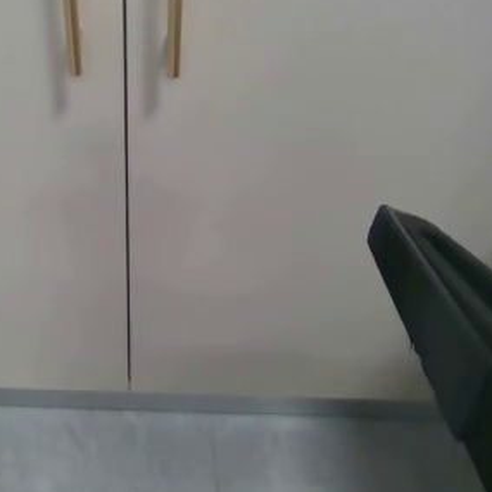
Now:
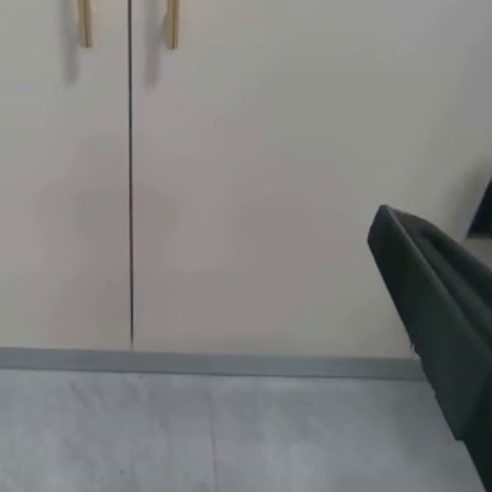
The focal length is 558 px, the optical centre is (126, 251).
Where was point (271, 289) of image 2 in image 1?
[281, 329]
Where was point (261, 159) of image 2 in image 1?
[272, 195]
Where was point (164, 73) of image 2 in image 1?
[164, 101]
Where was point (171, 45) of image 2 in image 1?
[173, 73]
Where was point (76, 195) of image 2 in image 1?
[67, 232]
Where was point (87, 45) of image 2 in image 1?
[76, 73]
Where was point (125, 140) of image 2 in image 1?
[120, 174]
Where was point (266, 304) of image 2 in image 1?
[275, 345]
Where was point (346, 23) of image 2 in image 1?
[370, 47]
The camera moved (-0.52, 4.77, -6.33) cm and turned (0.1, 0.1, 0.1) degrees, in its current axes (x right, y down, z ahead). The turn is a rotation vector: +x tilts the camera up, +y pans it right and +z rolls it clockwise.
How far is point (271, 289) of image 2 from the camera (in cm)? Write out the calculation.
Match in image 1: (281, 329)
Lens distortion: small
Without the rotation = (281, 329) rotated by (-0.1, -0.1, -0.1) degrees = (280, 330)
Disparity in y = 330 - 289 = 41 px
Pixels from centre = 330 - 251 = 79 px
Depth = (focal length × move down - pixels from centre × move ahead) / disparity = (558 × 4.77 - 79 × (-6.33)) / 41 = (2661.66 - (-500.07)) / 41 = 3161.73 / 41 = 77.1 cm
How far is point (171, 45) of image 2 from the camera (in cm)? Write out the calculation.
Match in image 1: (173, 73)
Lens distortion: small
Without the rotation = (173, 73) rotated by (-0.1, -0.1, -0.1) degrees = (172, 74)
Disparity in y = 74 - 45 = 29 px
Pixels from centre = 74 - 251 = -177 px
Depth = (focal length × move down - pixels from centre × move ahead) / disparity = (558 × 4.77 - (-177) × (-6.33)) / 29 = (2661.66 - 1120.41) / 29 = 1541.25 / 29 = 53.1 cm
